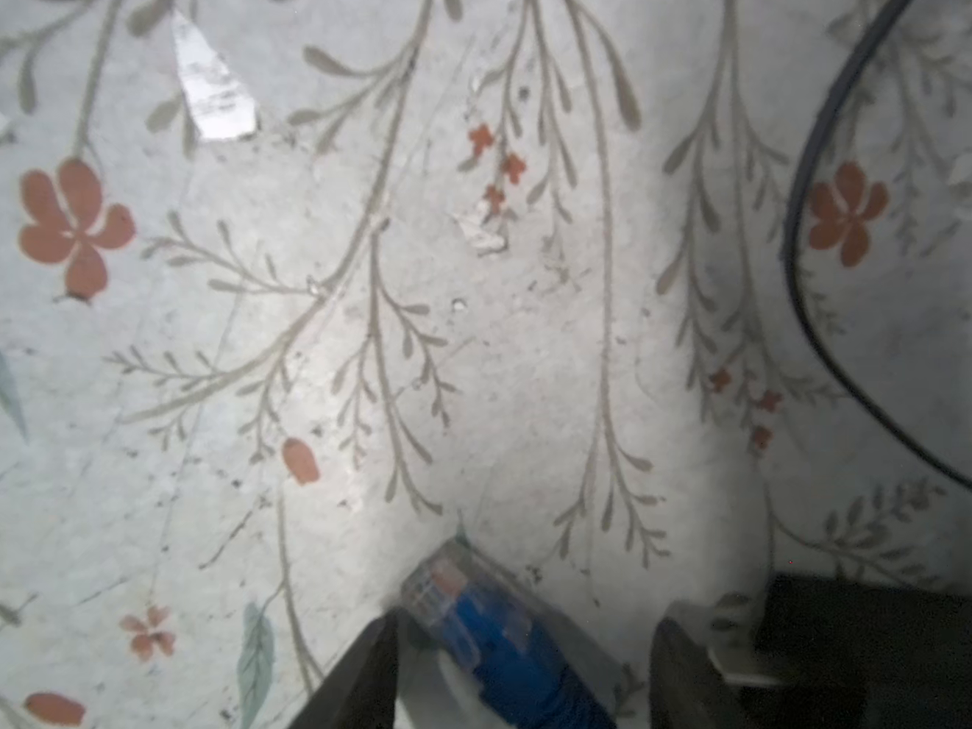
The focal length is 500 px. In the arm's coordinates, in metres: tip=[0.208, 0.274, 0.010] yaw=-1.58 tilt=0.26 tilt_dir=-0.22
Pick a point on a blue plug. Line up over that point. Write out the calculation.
Blue plug: pixel (484, 633)
Going straight down, the gripper lands at: (521, 647)
Error right in the picture ≈ -0.006 m
Error up in the picture ≈ 0.009 m
Picture right, in the arm's axes = (cos(yaw), sin(yaw)) = (cos(-1.58), sin(-1.58)) = (-0.009, -1.000)
Picture up, in the arm's axes = (-sin(yaw), cos(yaw)) = (1.000, -0.009)
Move = error right * picture right + error up * picture up = -0.006 * (-0.009, -1.000) + 0.009 * (1.000, -0.009) = (0.009, 0.006) m
Goal = tip + move = (0.208, 0.274) + (0.009, 0.006) = (0.217, 0.280) m
Distance to move = sqrt(0.009^2 + 0.006^2) = 0.011 m
Lined up before moving (within 0.02 m)? 0.011 < 0.02, so yes
